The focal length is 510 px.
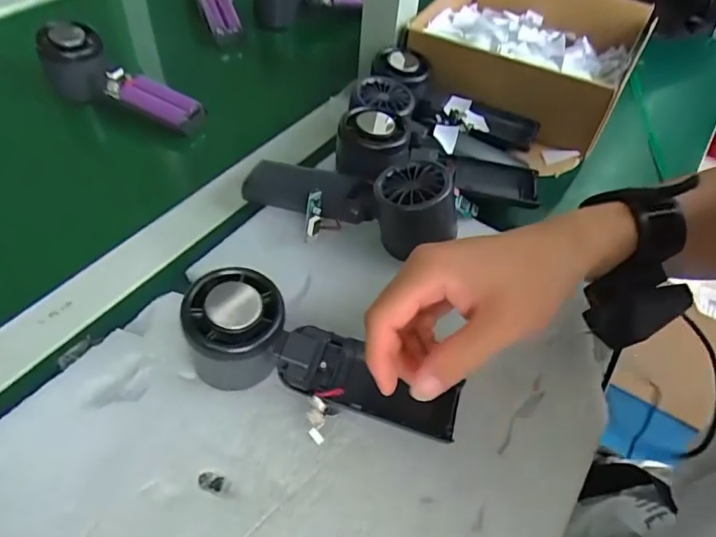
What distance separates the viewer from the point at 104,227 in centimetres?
54.2

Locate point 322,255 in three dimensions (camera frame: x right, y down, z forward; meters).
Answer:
(-0.026, -0.010, 0.373)

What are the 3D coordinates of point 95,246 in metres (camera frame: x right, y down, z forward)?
(-0.285, -0.024, 0.552)

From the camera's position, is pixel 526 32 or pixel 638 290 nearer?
pixel 638 290

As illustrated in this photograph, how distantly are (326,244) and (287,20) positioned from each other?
1.241 feet

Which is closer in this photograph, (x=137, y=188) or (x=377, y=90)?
(x=377, y=90)

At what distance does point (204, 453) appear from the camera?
0.28 meters

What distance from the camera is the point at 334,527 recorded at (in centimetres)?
26.1

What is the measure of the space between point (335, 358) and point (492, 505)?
0.12m

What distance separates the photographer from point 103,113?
484 millimetres

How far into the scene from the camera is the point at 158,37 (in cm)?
76.3

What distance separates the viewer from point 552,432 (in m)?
0.30

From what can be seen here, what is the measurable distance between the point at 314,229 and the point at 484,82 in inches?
9.50

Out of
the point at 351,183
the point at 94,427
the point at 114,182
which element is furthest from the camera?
the point at 114,182

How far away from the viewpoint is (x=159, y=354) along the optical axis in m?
0.32

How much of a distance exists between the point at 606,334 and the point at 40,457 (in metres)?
0.33

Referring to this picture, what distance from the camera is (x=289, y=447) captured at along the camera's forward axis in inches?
11.26

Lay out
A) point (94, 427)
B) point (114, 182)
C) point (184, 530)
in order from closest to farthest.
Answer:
point (184, 530) < point (94, 427) < point (114, 182)

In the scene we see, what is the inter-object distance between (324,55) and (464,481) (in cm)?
54.2

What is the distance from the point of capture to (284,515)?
0.863 ft

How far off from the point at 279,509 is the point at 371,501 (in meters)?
0.05

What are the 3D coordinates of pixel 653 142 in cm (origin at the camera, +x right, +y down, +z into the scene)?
(39.4, -16.9, 67.7)
